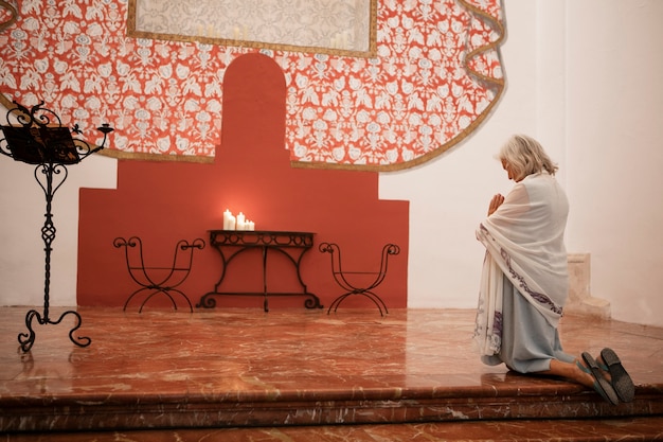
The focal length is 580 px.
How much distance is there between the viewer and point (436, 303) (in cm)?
623

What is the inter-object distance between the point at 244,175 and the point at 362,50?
1.89 meters

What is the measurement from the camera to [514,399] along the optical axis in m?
2.63

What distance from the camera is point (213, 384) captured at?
2.50 m

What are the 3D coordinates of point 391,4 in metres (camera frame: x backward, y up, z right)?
(-6.32, 2.36, 0.65)

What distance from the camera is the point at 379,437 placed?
2.32 metres

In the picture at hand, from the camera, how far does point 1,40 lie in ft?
18.1

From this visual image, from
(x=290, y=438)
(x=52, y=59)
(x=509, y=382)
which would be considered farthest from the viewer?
(x=52, y=59)

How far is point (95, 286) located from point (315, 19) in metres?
3.58

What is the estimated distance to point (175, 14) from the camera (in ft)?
19.6

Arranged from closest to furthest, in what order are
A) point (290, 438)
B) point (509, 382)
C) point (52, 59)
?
point (290, 438) < point (509, 382) < point (52, 59)

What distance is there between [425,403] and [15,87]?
16.4ft

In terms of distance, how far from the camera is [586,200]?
19.1ft

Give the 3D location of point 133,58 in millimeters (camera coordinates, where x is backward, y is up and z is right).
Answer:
(-5785, 1622, -1977)

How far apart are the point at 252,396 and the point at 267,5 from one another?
16.0 ft

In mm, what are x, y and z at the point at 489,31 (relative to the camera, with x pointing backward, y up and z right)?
(-6488, 2128, 1777)

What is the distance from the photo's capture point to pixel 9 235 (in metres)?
5.43

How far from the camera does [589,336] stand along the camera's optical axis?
14.2ft

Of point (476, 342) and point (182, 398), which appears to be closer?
point (182, 398)

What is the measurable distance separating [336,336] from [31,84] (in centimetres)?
392

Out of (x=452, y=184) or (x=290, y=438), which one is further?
(x=452, y=184)

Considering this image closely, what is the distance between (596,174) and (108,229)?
4.81m

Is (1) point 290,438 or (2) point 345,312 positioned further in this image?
(2) point 345,312
